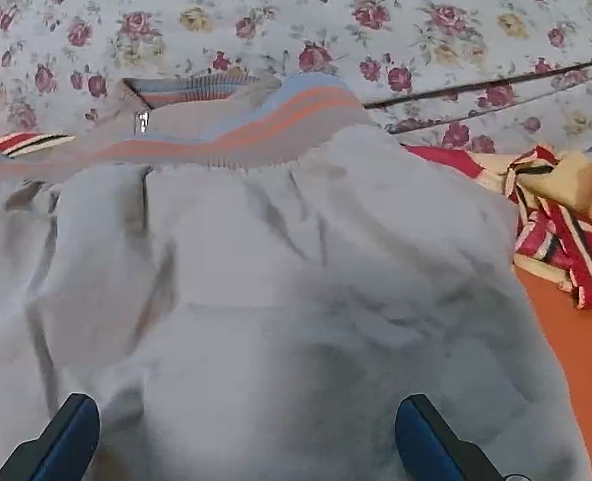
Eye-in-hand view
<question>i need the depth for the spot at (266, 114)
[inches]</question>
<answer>About 9.8 inches</answer>
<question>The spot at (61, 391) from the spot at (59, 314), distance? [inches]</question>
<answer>About 1.1 inches</answer>
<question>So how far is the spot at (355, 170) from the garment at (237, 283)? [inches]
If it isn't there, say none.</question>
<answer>About 3.6 inches</answer>
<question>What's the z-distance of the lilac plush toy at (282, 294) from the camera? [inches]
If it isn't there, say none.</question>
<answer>none</answer>
